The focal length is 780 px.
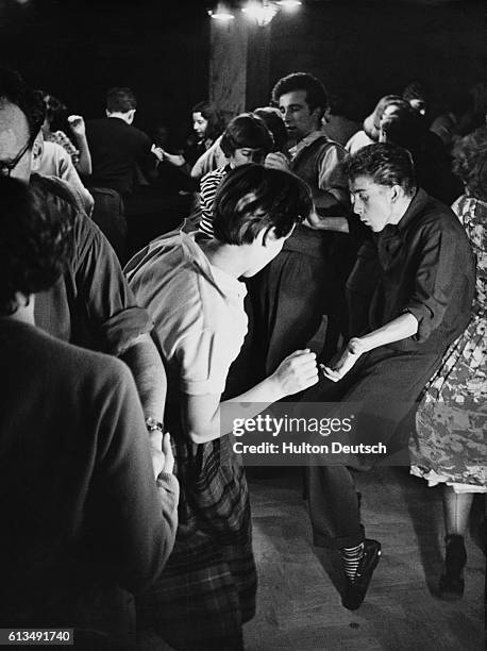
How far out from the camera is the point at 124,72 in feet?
6.75

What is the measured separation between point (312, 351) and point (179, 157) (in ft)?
2.08

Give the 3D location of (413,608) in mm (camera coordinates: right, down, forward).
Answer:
(505, 843, 2316)

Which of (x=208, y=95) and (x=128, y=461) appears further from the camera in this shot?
(x=208, y=95)

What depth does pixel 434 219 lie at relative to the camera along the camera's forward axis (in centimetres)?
218

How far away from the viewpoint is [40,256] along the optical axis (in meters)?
1.44

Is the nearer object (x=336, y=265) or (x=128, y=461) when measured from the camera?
(x=128, y=461)

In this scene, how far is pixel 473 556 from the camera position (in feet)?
7.99

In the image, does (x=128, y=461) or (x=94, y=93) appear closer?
(x=128, y=461)

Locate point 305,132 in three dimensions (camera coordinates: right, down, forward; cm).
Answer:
(17, -52, 211)

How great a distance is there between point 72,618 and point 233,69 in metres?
1.45

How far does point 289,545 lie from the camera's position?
227cm

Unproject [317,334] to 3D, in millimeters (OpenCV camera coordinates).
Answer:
(205, 25, 2154)

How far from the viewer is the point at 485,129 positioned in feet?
7.39

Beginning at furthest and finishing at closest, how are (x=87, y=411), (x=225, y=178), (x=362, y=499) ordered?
(x=362, y=499) → (x=225, y=178) → (x=87, y=411)

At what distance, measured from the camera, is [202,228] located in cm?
194

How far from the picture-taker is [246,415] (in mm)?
2088

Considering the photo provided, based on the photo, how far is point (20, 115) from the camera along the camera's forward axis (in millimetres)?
1728

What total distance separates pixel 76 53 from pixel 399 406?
1.33 meters

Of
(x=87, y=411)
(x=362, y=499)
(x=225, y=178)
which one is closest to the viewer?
(x=87, y=411)

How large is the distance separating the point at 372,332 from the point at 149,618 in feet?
3.24

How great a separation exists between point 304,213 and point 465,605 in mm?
1310

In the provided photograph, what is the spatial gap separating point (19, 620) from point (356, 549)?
96 cm
